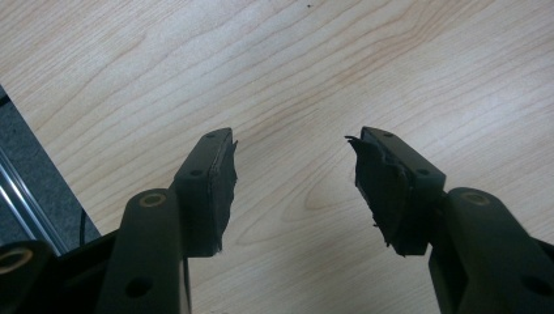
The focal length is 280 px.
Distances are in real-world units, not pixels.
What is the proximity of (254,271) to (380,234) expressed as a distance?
79 mm

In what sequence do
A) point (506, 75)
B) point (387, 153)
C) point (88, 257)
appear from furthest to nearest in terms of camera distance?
1. point (506, 75)
2. point (387, 153)
3. point (88, 257)

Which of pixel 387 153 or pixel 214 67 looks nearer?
pixel 387 153

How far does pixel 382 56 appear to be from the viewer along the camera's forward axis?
0.16 meters

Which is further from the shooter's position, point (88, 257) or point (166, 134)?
point (166, 134)

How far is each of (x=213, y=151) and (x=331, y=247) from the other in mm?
108

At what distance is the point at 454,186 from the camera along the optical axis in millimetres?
163

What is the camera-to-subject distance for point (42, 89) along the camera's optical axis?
16.7 centimetres

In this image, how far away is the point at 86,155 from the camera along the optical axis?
0.17 m

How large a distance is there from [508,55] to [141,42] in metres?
0.20

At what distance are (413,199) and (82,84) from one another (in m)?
0.18

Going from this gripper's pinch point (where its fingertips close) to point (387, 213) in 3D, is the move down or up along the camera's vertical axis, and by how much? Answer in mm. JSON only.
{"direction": "down", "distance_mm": 23}

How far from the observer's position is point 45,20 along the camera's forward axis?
0.16 meters

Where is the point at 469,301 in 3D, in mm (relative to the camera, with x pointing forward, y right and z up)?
(58, 39, -30)

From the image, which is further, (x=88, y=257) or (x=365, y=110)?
(x=365, y=110)

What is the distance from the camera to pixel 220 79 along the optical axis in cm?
16.2

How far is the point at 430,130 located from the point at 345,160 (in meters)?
0.05

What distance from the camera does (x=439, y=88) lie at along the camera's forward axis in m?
0.16

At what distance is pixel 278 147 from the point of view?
16.5cm

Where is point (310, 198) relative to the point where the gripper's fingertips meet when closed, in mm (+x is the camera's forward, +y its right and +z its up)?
(60, 15, -29)

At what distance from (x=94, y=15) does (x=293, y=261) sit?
0.18 m

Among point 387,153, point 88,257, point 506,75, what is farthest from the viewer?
point 506,75

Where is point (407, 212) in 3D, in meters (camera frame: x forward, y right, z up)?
(0.080, 0.037, -0.016)

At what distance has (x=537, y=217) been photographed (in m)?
0.16

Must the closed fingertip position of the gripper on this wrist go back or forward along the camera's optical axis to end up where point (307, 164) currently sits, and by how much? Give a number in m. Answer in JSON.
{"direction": "forward", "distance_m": 0.058}

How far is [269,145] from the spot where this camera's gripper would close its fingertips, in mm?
58

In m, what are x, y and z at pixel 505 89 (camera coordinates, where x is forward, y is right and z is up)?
(0.156, 0.127, 0.038)
